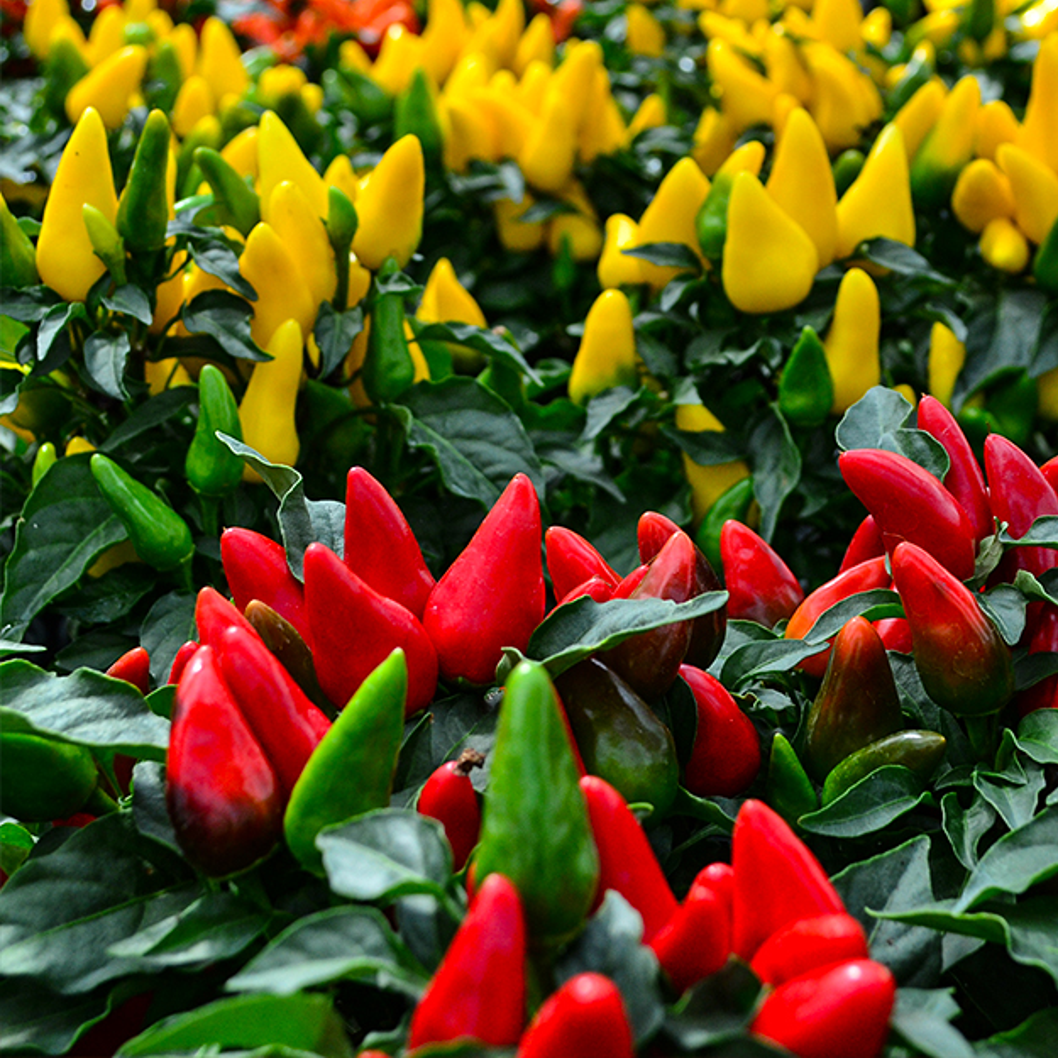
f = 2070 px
**Question:** Edge to edge, how wide is the red pepper near (219, 776)?
**Answer:** 1.7 cm.

**Question:** Edge to edge, how wide is the yellow pepper near (68, 210)?
**Answer:** 1.6 cm.

**Question:** Which one is more in the foreground, the red pepper near (219, 776) or the yellow pepper near (68, 210)?
[A] the yellow pepper
[B] the red pepper
**Answer:** B

